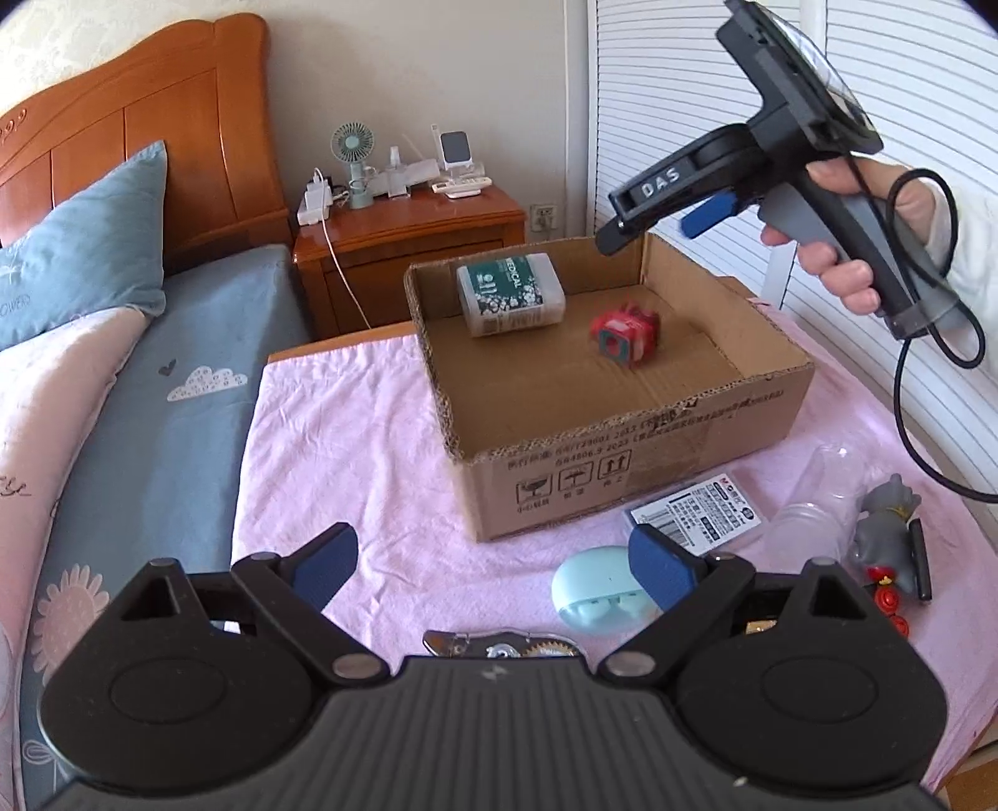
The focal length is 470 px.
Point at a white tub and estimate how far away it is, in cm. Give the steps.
Position in the image: (510, 301)
Endpoints: (460, 302), (561, 285)
Span in pixels = √((561 - 460)² + (302 - 285)²) = 102 px
True span ≈ 8.8 cm
Depth = focal length × true span / span in pixels = 470 × 8.8 / 102 = 40.5 cm
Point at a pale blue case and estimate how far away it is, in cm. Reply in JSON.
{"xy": [599, 599], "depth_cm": 22.1}
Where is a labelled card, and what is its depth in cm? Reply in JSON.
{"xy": [696, 515], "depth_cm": 26.4}
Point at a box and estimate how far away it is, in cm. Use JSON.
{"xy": [630, 465], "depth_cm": 26.1}
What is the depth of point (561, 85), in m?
1.05
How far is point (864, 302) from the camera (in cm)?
17.7
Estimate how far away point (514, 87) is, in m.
1.02
